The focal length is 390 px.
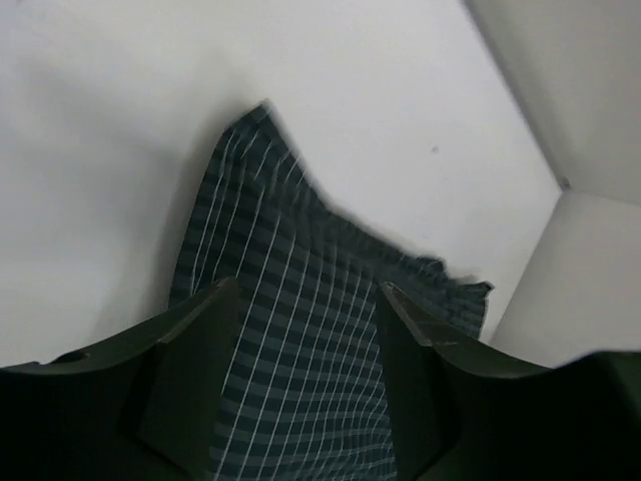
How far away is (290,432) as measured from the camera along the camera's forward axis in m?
0.370

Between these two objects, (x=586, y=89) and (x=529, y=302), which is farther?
(x=529, y=302)

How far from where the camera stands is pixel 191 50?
265mm

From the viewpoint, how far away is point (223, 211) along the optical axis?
293 millimetres

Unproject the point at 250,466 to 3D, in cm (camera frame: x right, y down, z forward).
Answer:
(-6.2, 19.7, 33.7)

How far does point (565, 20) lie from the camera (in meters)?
0.394

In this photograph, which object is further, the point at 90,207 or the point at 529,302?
the point at 529,302

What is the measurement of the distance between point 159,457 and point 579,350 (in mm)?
989

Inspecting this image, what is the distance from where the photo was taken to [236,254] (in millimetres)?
295

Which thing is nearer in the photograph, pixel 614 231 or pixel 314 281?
pixel 314 281

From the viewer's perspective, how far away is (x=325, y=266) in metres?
0.358

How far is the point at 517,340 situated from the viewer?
0.929m

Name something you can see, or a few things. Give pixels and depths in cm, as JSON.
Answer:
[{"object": "pillowcase", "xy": [299, 331], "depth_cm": 34.6}]

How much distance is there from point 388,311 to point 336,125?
286 mm

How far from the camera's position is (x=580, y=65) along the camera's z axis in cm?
45.0

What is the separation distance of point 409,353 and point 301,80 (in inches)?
11.41

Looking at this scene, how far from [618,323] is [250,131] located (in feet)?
2.919

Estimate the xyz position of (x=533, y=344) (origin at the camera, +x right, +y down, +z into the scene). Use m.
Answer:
(0.492, 0.241, 0.905)
